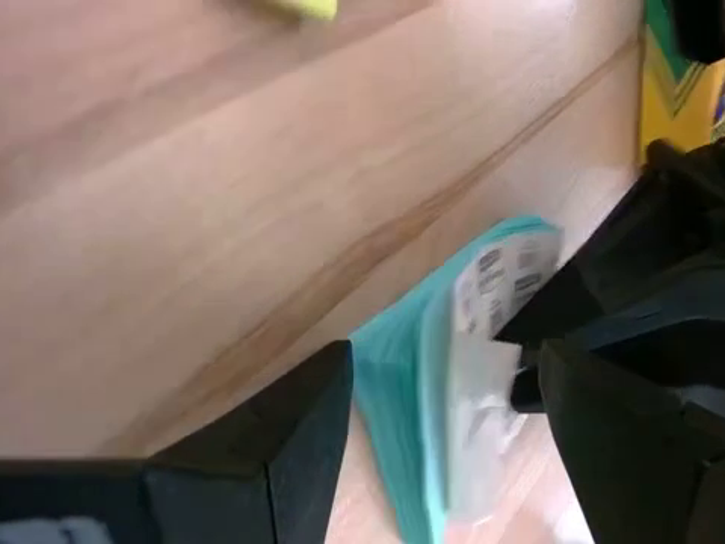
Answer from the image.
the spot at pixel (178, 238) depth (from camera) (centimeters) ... 8.2
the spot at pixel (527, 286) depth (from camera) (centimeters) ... 14.8
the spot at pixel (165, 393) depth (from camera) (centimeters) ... 8.6
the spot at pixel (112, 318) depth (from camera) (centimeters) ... 7.8
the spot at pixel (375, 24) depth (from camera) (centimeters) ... 10.0
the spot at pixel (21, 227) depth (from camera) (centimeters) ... 6.8
